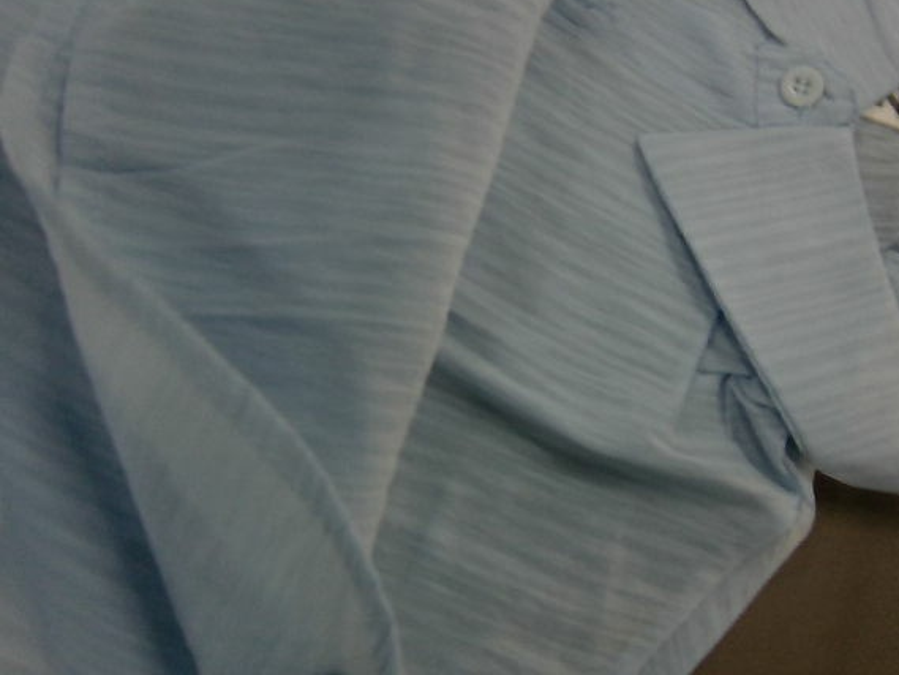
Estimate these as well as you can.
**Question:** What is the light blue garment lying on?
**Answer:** a brown surface

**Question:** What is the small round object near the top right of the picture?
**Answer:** a button

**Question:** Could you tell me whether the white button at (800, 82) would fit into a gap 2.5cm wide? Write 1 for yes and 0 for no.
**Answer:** 1

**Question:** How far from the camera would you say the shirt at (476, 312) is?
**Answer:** 18.2cm from the camera.

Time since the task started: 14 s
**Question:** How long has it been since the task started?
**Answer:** 14 seconds

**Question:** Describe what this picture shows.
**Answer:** A close-up of a rumpled light blue shirt with faint stripes and a pale button, lying on a brown surface.

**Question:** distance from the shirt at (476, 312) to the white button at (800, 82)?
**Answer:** They're about 11.8cm apart.

